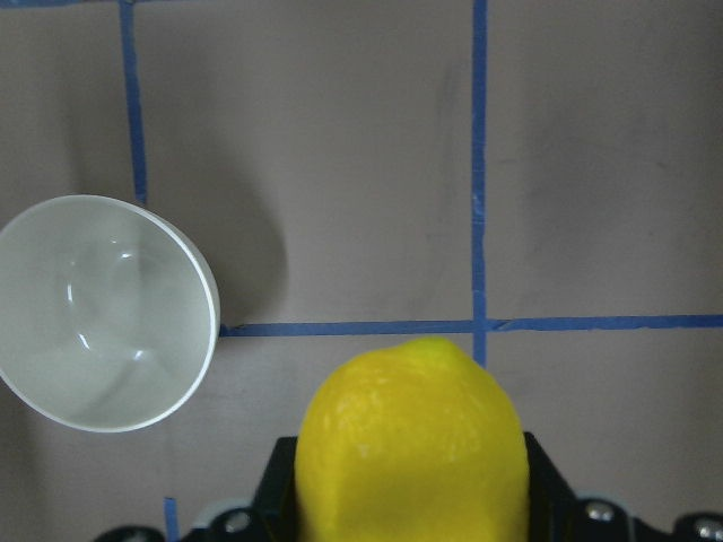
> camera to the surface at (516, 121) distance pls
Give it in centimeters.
It's roughly 36.7 cm from the lens.
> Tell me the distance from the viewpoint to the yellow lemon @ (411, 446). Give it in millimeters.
Roughly 136 mm.
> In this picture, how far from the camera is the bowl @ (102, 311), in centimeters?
It's roughly 40.2 cm from the lens.
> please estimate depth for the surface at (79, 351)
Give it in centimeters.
Around 39.0 cm.
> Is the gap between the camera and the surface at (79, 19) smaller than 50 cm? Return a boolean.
true
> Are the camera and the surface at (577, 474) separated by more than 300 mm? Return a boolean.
true
